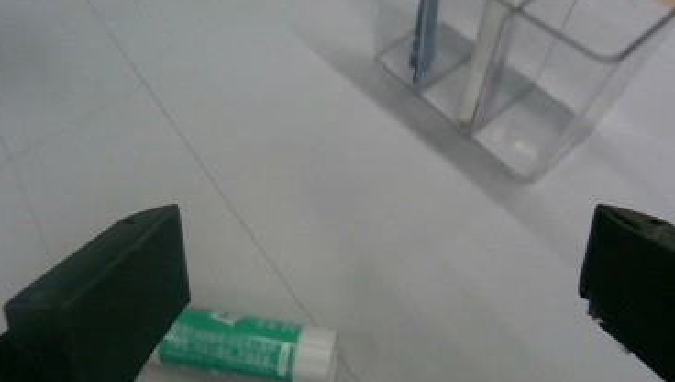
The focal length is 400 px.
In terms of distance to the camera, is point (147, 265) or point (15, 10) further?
point (15, 10)

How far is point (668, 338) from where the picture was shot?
0.216 ft

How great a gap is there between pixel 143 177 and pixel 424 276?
0.546 ft

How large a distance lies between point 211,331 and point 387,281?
8.1 centimetres

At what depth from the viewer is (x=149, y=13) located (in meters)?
0.30

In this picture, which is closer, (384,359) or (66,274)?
(66,274)

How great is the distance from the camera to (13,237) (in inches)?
8.67

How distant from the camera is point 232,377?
0.572 feet

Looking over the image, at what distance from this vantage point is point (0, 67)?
286 mm

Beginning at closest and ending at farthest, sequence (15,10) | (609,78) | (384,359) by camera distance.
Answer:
1. (609,78)
2. (384,359)
3. (15,10)

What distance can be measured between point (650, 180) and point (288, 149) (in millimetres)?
192

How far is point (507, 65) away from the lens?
165 millimetres

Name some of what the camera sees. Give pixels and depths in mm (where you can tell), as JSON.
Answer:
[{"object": "blue pen", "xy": [424, 21], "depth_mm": 192}, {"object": "white stick", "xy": [488, 48], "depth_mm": 167}, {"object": "clear plastic holder", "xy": [516, 76]}]

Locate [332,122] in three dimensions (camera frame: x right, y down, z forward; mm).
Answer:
(-2, -41, 237)

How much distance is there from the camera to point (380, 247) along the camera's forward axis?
7.77 inches

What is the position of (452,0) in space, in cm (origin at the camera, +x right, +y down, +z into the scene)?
(4.9, -8.1, 16.9)

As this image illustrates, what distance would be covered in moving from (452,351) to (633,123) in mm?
164

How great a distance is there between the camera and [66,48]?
29.0cm
